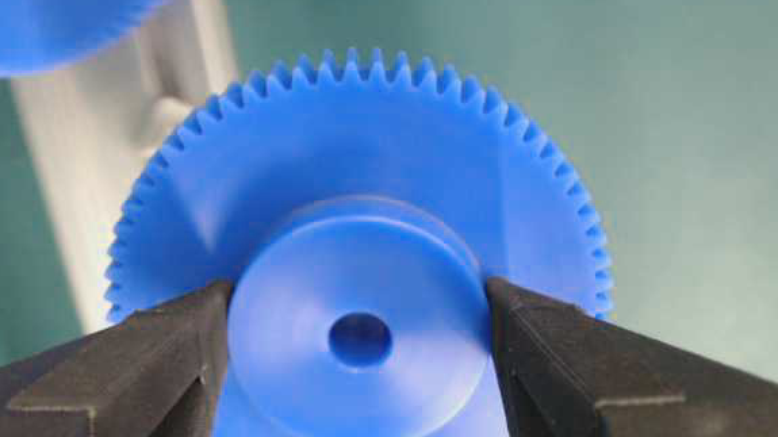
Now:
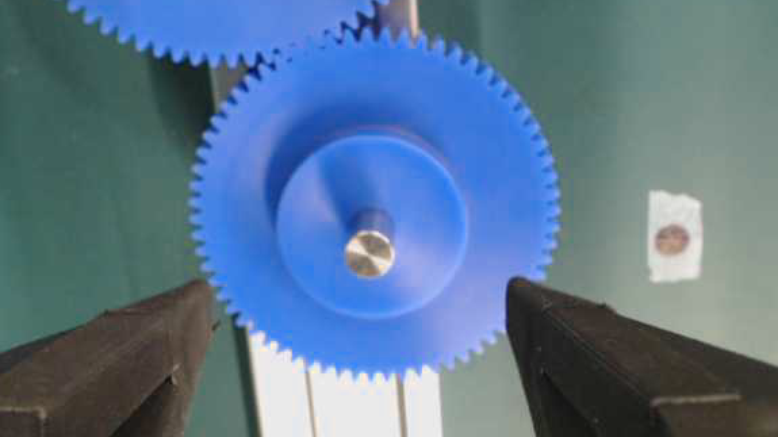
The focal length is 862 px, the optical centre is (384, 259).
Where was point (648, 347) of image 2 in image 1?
on the gripper
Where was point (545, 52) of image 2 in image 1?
[370, 41]
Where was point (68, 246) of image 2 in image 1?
out of view
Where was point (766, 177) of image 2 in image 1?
[605, 150]
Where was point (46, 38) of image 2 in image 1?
out of view
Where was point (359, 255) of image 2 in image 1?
moved
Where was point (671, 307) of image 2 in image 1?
hidden
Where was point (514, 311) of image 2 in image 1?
on the gripper
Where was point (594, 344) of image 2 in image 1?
on the gripper
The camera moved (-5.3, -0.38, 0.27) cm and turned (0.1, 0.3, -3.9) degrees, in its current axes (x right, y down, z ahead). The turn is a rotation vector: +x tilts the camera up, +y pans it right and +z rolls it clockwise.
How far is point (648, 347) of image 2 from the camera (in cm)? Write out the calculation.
Same point in image 1: it moves with the camera, so can't triangulate
Depth ≈ 11.7 cm
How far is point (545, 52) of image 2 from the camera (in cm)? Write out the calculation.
Same point in image 1: (370, 41)
Lens distortion: small
Corrected for the turn = (370, 41) rotated by (-0.1, -0.3, 3.9) degrees = (380, 42)
Disparity in x = 380 − 545 = -165 px
Pixels from centre = 380 − 384 = -4 px
Depth = (focal length × move right − pixels from centre × move ahead) ÷ disparity = (862 × (-5.3) − (-4) × 0.27) ÷ (-165) = (-4568.6 − (-1.08)) ÷ (-165) = -4567.52 ÷ (-165) = 27.7 cm
